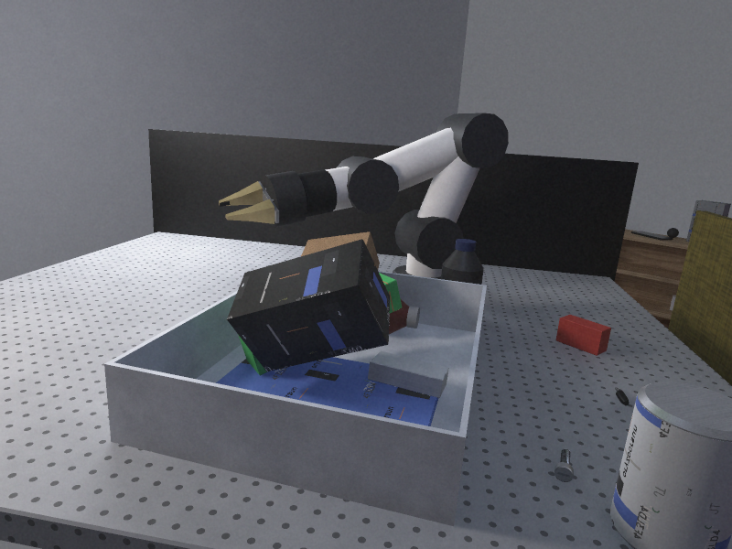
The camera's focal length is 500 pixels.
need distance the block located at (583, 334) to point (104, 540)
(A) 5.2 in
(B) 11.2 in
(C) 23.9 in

(C)

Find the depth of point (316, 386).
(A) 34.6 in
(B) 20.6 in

(B)

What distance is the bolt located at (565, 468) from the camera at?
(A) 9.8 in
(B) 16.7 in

(B)

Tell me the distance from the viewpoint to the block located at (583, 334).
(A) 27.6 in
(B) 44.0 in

(A)

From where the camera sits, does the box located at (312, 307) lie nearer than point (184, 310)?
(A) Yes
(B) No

(A)

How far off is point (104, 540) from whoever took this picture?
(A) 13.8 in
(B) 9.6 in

(A)

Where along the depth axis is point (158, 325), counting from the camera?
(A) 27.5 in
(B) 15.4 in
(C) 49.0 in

(A)

